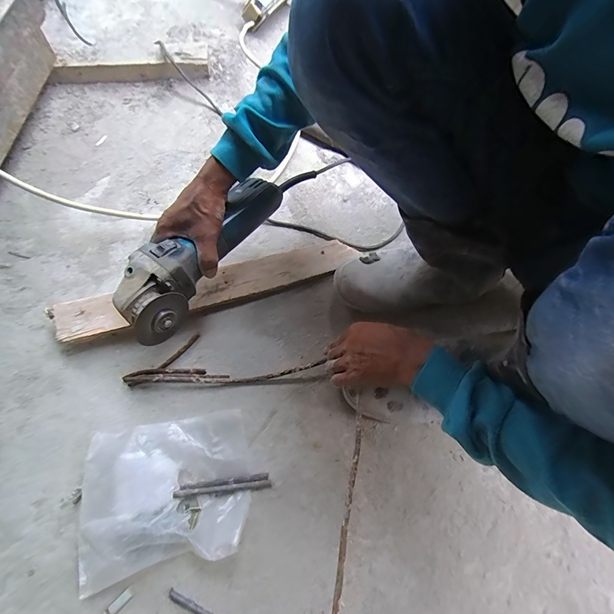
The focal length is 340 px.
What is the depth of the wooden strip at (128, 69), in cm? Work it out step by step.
Edges: (49, 76), (208, 68)
Actual size ≈ 32.9 cm
Apparent size = √((208 - 49)² + (76 - 68)²) = 159 px
Distance = focal length · actual size / apparent size = 340 · 32.9 / 159 = 70.4 cm
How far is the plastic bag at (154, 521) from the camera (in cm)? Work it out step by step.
Edges: (238, 410), (80, 598)
Actual size ≈ 30.4 cm
Apparent size = √((238 - 80)² + (598 - 410)²) = 246 px
Distance = focal length · actual size / apparent size = 340 · 30.4 / 246 = 42.0 cm
